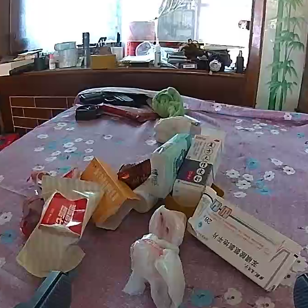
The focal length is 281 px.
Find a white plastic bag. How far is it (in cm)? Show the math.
Pixel: (158, 267)
Edges: (130, 255), (182, 263)
Apparent size = √((182 - 130)² + (263 - 255)²) = 53 px
True size ≈ 4.2 cm
Depth = focal length · true size / apparent size = 281 · 4.2 / 53 = 22.3 cm
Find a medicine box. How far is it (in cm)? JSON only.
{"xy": [245, 244], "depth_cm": 26.1}
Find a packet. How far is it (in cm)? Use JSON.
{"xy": [62, 221], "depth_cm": 24.5}
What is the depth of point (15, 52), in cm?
115.5
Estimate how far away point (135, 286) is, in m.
0.22
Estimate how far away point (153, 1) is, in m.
0.98
